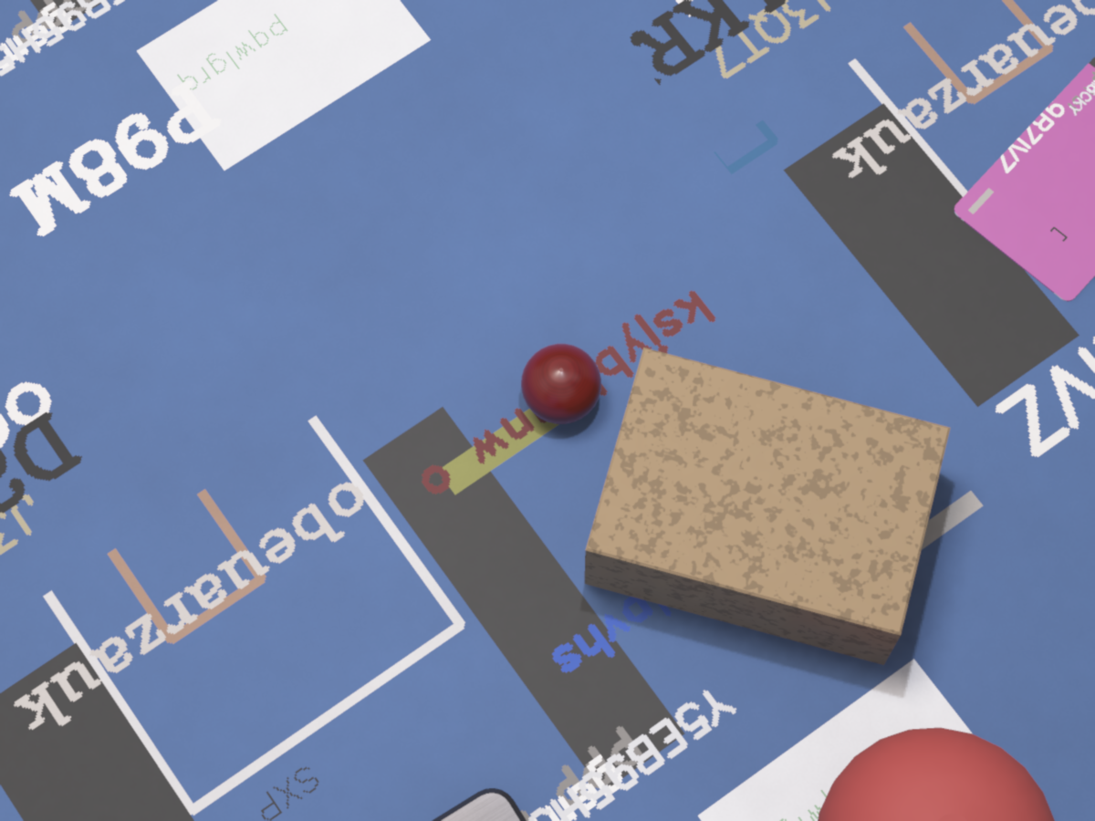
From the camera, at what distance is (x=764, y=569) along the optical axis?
2.522 feet

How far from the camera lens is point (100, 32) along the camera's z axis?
2.896 feet

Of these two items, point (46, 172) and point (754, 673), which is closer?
point (754, 673)

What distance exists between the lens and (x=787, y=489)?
77.7cm

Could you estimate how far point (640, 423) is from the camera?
2.576ft

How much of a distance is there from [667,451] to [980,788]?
15.0 cm

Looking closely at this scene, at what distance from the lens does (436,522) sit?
820mm

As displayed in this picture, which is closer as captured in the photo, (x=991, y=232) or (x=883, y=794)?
(x=883, y=794)

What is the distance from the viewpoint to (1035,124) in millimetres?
867

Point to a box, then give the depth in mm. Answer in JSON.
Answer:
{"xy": [766, 506], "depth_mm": 776}

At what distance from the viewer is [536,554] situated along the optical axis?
81.6cm

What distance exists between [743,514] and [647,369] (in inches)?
2.31

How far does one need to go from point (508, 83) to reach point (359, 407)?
136 millimetres

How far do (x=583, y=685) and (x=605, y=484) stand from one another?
2.84 inches

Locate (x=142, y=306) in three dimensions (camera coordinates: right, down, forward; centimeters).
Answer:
(-14.4, -3.7, 84.7)

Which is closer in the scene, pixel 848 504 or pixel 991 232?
pixel 848 504

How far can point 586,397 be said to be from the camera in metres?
0.81

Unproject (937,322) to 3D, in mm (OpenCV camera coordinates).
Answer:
(138, -31, 843)
